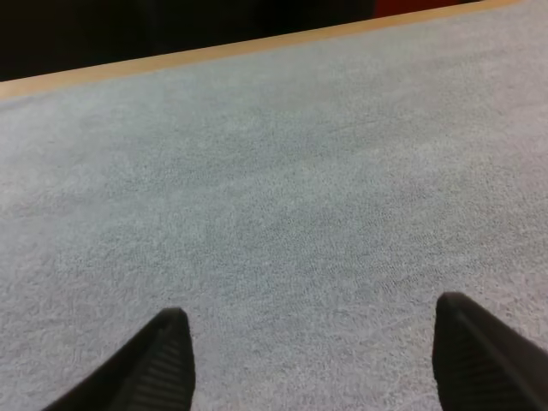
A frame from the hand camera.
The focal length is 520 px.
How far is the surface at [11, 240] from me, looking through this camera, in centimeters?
~35.9 cm
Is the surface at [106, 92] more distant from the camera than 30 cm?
yes
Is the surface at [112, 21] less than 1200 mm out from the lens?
yes
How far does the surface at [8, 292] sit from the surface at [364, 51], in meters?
~0.391 m
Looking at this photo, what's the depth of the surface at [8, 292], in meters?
~0.323 m
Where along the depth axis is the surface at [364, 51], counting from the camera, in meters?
~0.534 m
